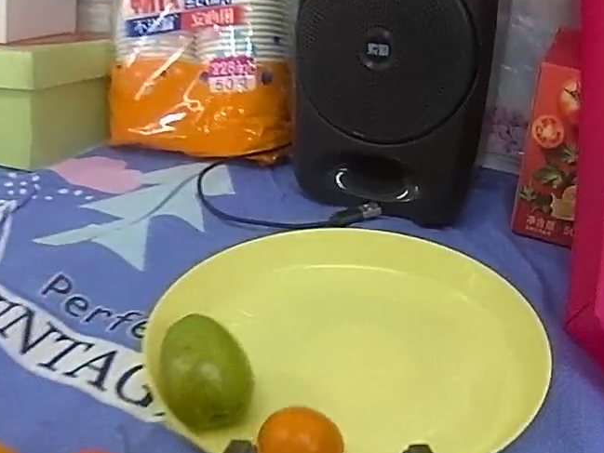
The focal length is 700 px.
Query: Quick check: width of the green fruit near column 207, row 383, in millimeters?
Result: 39 mm
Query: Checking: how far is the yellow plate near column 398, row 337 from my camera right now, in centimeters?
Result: 33.9 cm
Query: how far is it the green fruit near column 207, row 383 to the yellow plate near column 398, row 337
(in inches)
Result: 4.3 in
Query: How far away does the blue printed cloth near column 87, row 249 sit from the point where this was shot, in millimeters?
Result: 385 mm
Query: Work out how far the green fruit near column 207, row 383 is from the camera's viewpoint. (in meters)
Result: 0.270 m
